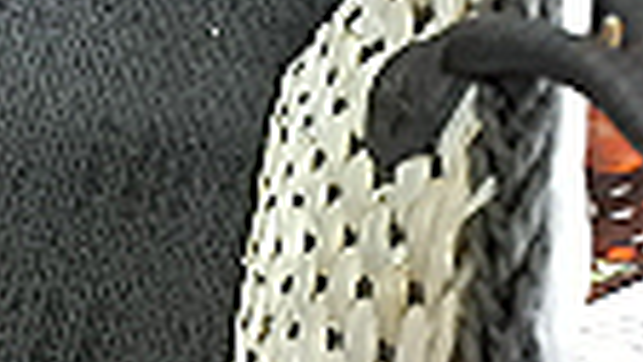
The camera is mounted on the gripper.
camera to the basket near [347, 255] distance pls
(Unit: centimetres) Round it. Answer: The camera is 15 cm from the basket near [347, 255].
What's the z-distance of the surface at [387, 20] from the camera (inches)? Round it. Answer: It's 6 in away.
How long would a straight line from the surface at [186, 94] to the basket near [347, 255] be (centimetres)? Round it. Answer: Around 14 cm, point to point.
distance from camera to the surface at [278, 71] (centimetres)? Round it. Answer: The surface at [278, 71] sits about 27 cm away.
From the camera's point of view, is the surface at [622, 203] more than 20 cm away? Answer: nope
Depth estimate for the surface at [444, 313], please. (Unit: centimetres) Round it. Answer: 10 cm, roughly.
